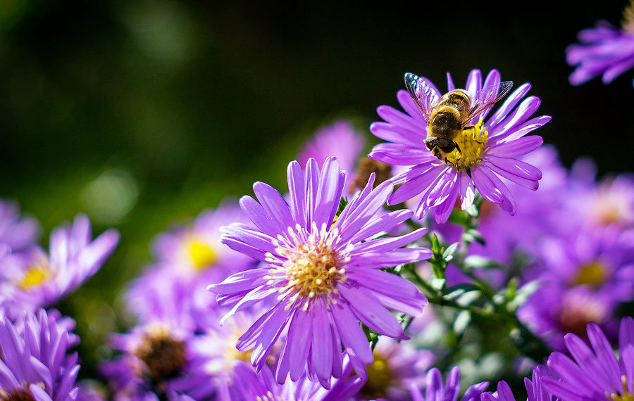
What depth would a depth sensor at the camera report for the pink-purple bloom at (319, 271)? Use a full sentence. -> From the lens, the pink-purple bloom at (319, 271) is about 142 mm away.
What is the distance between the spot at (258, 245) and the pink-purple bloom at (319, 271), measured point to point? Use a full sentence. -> As the crow flies, the spot at (258, 245) to the pink-purple bloom at (319, 271) is 11 mm.
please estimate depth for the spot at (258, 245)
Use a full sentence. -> Relative to the camera, the spot at (258, 245) sits at a depth of 140 mm.
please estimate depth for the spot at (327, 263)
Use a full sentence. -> Looking through the camera, the spot at (327, 263) is about 143 mm away.
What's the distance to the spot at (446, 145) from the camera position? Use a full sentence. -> The camera's distance to the spot at (446, 145) comes out to 140 mm.
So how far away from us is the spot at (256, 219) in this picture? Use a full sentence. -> The spot at (256, 219) lies at roughly 140 mm from the camera.
